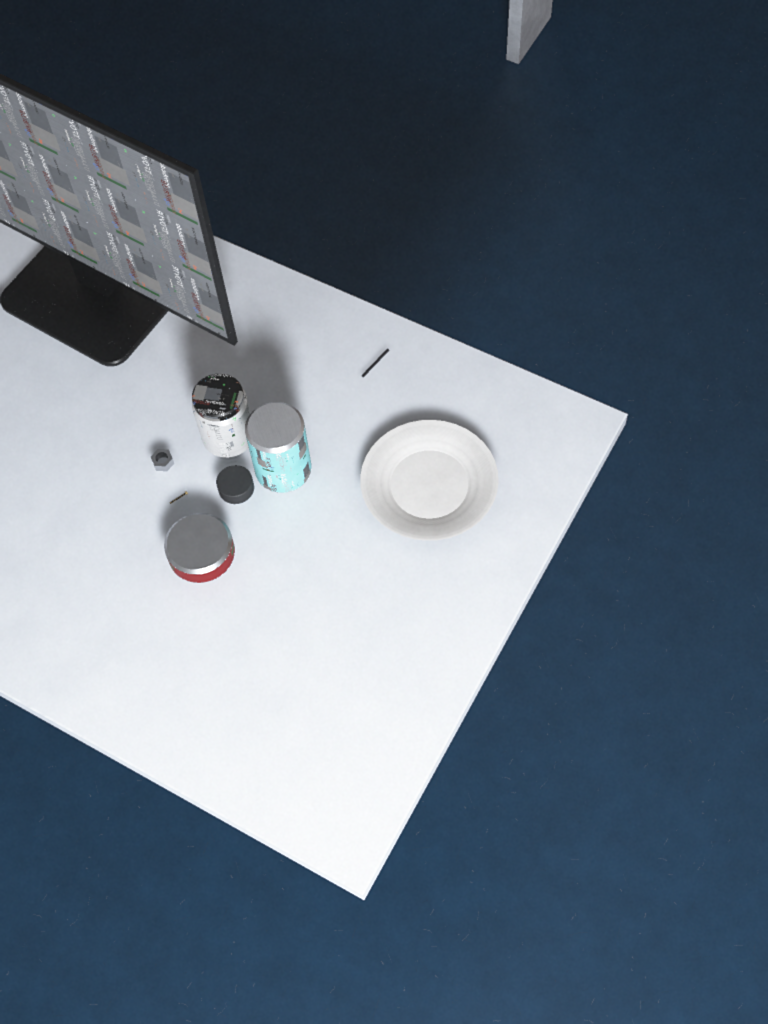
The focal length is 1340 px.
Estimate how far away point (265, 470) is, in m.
1.688
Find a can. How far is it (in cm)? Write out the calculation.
Location: (278, 447)
Edge pixels: (250, 454), (306, 440)
Span in the image = √((306 − 250)² + (454 − 440)²) = 58 px
Real span ≈ 7.2 cm
Distance from the camera = focal length × real span ÷ span in the image = 1340 × 7.2 ÷ 58 = 166.3 cm
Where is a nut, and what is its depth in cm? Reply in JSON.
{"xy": [159, 455], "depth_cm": 176.3}
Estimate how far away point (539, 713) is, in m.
2.563
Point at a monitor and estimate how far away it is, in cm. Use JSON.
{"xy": [103, 231], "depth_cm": 170.0}
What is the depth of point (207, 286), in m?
1.658
